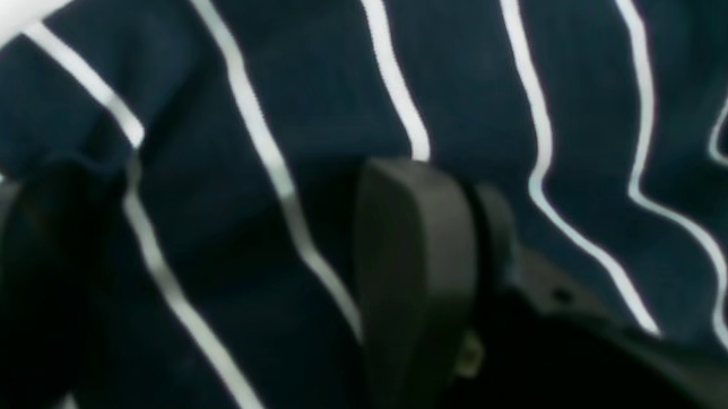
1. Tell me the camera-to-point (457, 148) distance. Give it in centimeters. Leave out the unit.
13.4
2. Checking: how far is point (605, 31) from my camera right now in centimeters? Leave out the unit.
15.6
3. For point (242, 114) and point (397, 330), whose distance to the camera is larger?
point (242, 114)
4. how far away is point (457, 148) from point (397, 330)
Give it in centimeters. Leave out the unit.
5.4
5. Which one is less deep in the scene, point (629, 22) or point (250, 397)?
point (250, 397)
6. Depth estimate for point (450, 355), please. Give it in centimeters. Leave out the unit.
8.7
